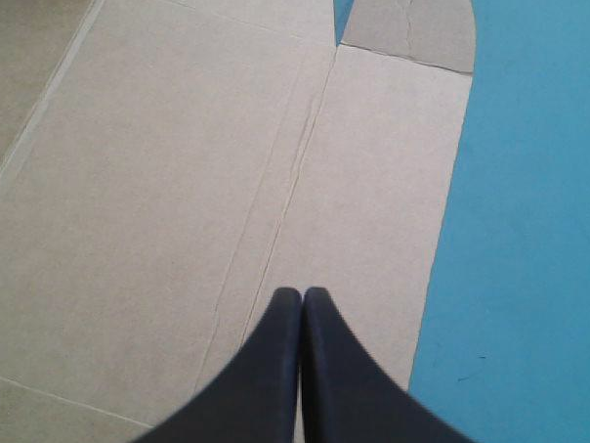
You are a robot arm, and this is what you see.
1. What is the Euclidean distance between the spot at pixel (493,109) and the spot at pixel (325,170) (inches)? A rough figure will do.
5 in
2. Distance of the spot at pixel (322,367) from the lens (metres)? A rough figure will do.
0.08 m
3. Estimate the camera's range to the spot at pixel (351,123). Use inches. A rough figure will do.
13 in
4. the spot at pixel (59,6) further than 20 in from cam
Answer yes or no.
no
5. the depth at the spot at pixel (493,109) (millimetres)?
335 mm
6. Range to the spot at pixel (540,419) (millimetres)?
276 mm
